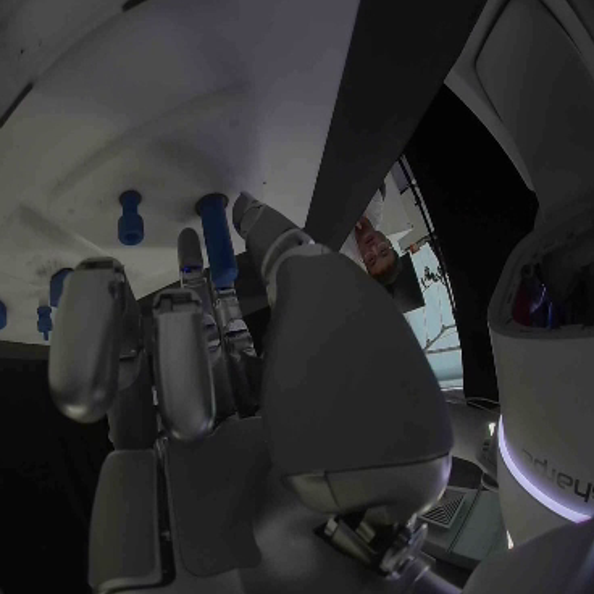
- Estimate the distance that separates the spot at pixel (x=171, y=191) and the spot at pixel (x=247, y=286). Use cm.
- It comes to 27.5 centimetres.
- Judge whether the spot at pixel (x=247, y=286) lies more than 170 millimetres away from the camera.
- yep
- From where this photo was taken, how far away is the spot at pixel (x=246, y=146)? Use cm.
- Looks like 10.5 centimetres.
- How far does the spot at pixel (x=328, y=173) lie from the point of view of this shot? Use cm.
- Roughly 17.1 centimetres from the viewpoint.
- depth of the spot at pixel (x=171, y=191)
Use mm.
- 104 millimetres or so.
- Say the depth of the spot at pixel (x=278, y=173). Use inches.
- It's roughly 5.6 inches from the lens.
